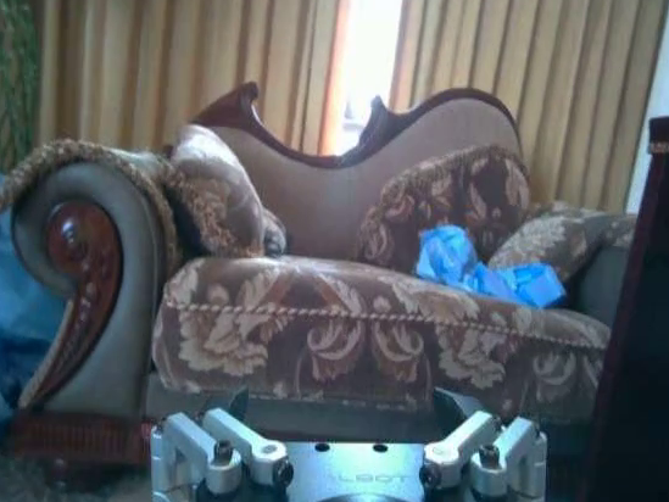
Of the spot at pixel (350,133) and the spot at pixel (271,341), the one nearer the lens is the spot at pixel (271,341).
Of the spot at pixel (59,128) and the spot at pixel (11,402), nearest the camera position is the spot at pixel (11,402).
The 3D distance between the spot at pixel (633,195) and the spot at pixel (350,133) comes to 1.81m.
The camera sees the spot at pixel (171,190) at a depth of 0.96m.
